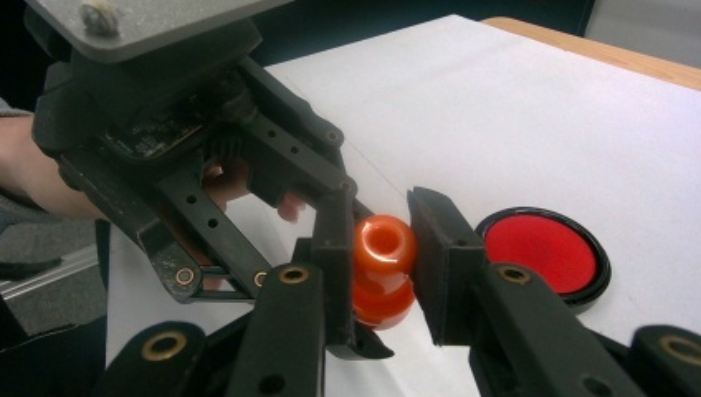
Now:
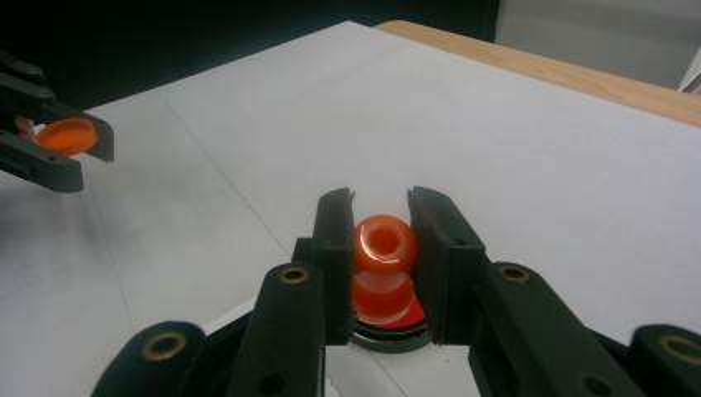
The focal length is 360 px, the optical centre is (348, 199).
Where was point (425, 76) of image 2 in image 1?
[543, 72]
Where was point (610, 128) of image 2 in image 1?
out of view
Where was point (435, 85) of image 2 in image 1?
[555, 81]
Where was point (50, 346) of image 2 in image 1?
hidden
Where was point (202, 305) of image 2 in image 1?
hidden
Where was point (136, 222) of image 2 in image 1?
hidden
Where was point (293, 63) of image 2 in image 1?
[404, 51]
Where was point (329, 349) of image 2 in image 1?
hidden
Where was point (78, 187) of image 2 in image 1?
hidden
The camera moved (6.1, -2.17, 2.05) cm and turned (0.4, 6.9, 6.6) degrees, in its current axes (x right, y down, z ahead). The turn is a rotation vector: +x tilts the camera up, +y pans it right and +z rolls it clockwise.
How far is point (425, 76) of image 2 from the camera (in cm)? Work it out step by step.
Same point in image 1: (543, 72)
Lens distortion: small
Corrected for the turn = (543, 72) rotated by (-0.4, -6.9, -6.6) degrees = (475, 63)
Parallax in x = 475 - 425 = 50 px
Pixels from centre = 475 - 348 = 127 px
Depth = (focal length * move right - pixels from centre * move ahead) / parallax = (360 * 6.1 - 127 * 2.05) / 50 = (2196 - 260.35) / 50 = 1935.65 / 50 = 38.7 cm
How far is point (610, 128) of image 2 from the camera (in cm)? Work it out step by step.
Same point in image 1: out of view, so can't triangulate
Depth ≈ 27.8 cm
